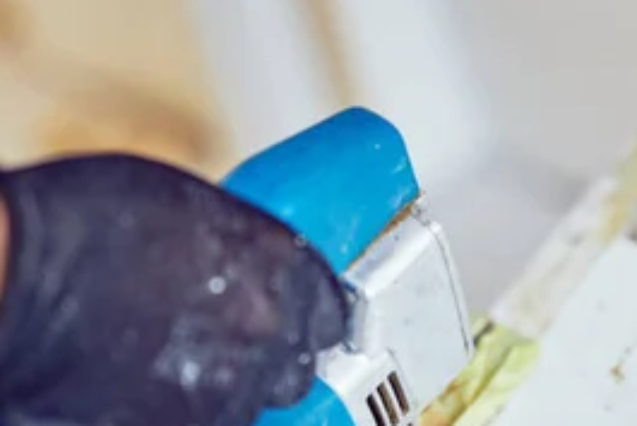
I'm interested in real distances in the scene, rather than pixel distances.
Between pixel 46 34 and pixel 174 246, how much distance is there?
1.61 m

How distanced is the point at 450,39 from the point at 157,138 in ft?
2.21

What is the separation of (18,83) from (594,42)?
1.10m

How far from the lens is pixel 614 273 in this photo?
2.97 feet

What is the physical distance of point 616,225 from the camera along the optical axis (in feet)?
3.08

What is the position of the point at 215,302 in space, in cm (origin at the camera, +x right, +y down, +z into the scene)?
(-4, 4, 59)

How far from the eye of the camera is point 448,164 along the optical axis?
5.28 feet

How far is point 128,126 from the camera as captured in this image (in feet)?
7.02

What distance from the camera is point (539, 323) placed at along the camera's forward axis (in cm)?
90

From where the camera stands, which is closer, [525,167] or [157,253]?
[157,253]

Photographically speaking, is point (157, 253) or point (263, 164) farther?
point (263, 164)

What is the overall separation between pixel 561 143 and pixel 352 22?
277mm

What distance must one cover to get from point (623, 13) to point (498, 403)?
23.8 inches

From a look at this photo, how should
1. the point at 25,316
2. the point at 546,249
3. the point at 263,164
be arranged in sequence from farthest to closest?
the point at 546,249, the point at 263,164, the point at 25,316

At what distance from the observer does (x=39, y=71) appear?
2177 millimetres

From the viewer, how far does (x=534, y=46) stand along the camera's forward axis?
146 centimetres

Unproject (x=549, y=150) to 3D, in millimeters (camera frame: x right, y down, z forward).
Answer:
(262, -71, 1543)

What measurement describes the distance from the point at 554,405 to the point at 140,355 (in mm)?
349

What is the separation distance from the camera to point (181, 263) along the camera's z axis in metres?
0.58

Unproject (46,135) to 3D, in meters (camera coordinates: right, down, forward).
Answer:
(-0.42, -0.12, 2.16)

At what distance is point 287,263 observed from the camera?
62cm

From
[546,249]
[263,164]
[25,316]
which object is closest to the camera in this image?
[25,316]

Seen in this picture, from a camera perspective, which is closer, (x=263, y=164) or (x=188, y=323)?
(x=188, y=323)
